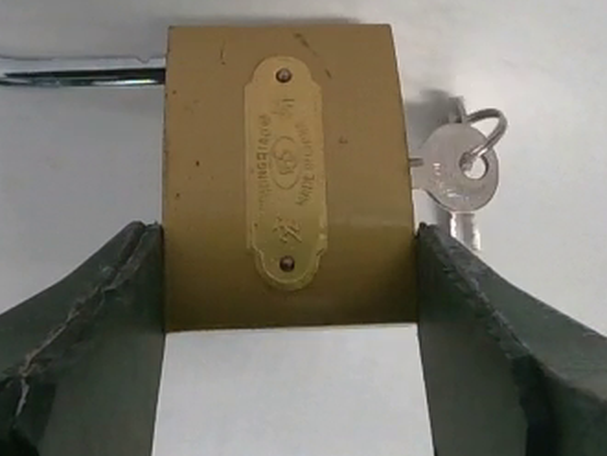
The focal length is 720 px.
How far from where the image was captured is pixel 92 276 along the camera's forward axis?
0.110m

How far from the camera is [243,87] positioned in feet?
0.471

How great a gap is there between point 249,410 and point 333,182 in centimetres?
8.7

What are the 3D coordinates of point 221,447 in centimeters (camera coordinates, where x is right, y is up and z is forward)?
(-2.3, -6.0, 20.4)

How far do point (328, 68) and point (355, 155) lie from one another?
19 mm

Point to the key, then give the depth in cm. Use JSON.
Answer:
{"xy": [458, 164], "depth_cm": 16.8}

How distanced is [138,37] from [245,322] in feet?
0.251

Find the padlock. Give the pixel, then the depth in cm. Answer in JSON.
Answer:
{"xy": [287, 173], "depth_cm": 14.1}

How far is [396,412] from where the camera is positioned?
0.208 meters

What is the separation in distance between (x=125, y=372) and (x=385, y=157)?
2.55 inches

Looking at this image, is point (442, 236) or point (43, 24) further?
point (43, 24)

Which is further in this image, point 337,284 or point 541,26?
point 541,26

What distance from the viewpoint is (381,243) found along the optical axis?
14.1 cm

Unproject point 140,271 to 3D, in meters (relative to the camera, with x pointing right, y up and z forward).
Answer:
(-0.026, -0.007, 0.118)

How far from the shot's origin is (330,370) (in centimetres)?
20.2

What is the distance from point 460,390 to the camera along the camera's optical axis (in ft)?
0.358

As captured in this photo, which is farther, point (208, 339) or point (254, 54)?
point (208, 339)

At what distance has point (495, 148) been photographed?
7.44 inches

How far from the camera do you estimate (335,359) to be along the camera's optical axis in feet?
0.659
